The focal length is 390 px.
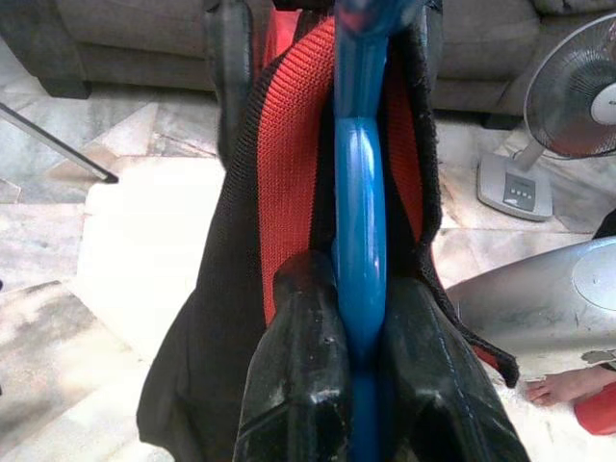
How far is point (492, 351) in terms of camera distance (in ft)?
0.383

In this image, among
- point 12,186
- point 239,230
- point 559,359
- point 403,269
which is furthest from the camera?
point 12,186

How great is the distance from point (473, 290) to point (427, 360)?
0.367 m

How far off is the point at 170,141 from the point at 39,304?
0.605m

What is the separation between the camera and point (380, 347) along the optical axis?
6.9 centimetres

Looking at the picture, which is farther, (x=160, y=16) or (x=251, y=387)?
(x=160, y=16)

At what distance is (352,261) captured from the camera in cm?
6.8

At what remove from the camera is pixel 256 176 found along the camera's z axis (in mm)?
98

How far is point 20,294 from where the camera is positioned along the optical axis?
2.890 ft

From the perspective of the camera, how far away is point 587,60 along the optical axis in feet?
2.953

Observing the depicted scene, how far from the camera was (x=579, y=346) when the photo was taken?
29.7 cm

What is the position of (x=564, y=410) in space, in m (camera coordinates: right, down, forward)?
(0.619, 0.437, 0.954)

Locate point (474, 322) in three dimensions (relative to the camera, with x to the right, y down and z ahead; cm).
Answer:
(15.6, 8.7, 37.3)

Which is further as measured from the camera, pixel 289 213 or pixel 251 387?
pixel 289 213

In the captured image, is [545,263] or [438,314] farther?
[545,263]

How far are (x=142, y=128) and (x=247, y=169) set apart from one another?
1.321 metres

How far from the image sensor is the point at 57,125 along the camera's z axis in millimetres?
1226

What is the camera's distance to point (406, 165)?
7.9 centimetres

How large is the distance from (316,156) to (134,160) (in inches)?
48.08

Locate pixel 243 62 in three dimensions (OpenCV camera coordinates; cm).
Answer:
(-2.2, -5.4, 12.3)

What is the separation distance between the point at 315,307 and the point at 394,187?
0.102 ft

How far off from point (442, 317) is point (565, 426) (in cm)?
113.1

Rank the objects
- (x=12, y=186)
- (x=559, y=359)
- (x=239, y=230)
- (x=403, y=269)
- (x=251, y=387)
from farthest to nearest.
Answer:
(x=12, y=186), (x=559, y=359), (x=239, y=230), (x=403, y=269), (x=251, y=387)
